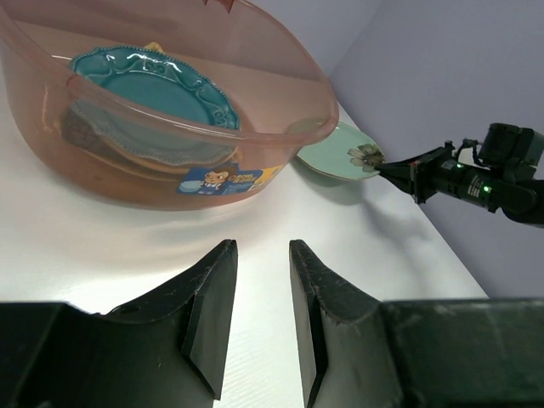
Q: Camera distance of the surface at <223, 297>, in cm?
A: 11.8
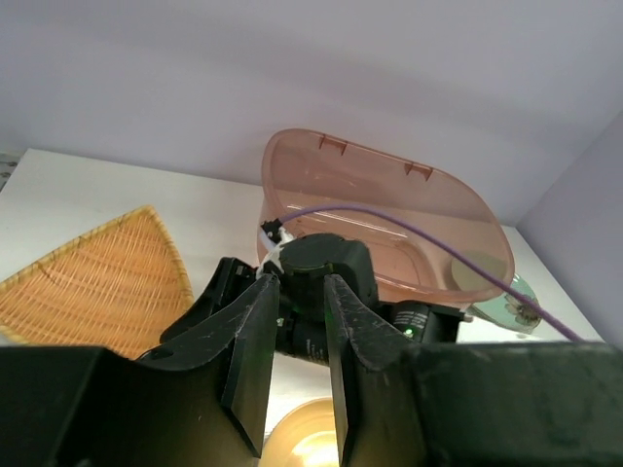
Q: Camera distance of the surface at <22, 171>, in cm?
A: 58.0
